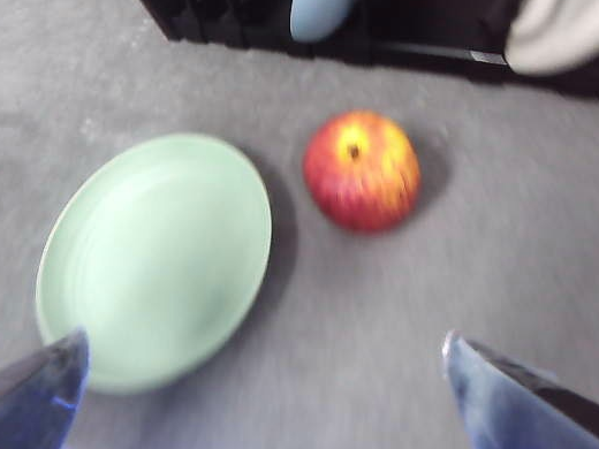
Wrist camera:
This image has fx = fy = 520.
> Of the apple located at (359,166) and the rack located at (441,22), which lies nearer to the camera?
The apple.
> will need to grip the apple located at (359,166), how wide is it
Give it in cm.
Approximately 6.7 centimeters.
